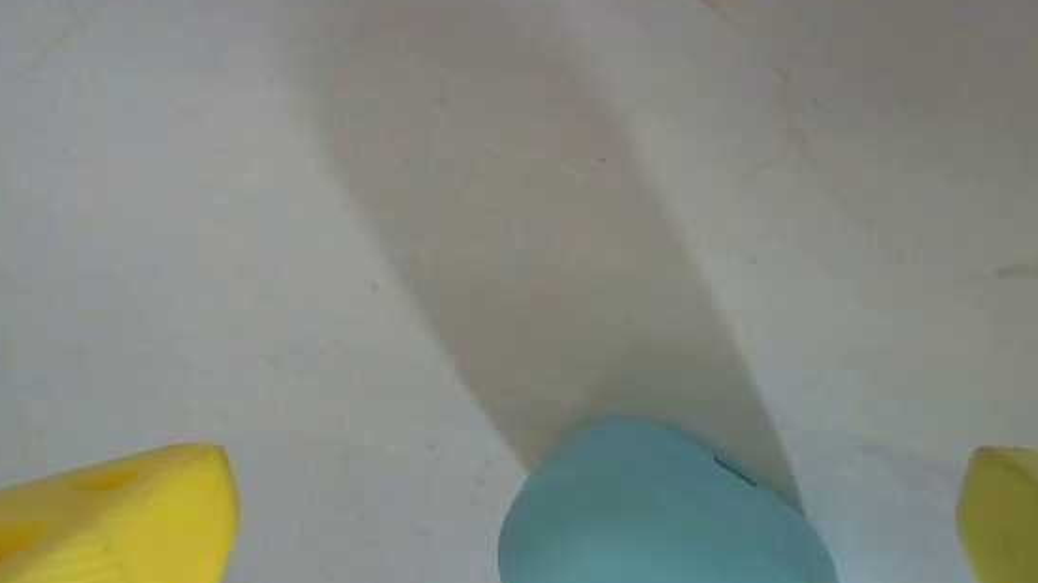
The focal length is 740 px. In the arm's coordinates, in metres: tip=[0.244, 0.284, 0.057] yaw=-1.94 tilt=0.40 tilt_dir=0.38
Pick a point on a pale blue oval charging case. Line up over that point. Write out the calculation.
Pale blue oval charging case: at (648, 559)
Going straight down, the gripper lands at: (662, 363)
Error right in the picture: about 0.003 m
Error up in the picture: about -0.024 m
Picture right, in the arm's axes = (cos(yaw), sin(yaw)) = (cos(-1.94), sin(-1.94)) = (-0.361, -0.933)
Picture up, in the arm's axes = (-sin(yaw), cos(yaw)) = (0.933, -0.361)
Move = error right * picture right + error up * picture up = 0.003 * (-0.361, -0.933) + (-0.024) * (0.933, -0.361) = (-0.023, 0.006) m
Target = tip + move = (0.244, 0.284) + (-0.023, 0.006) = (0.221, 0.290) m
Distance to move = sqrt((-0.023)^2 + 0.006^2) = 0.024 m
Already lined up (within 0.02 m)? 0.024 >= 0.02, so no
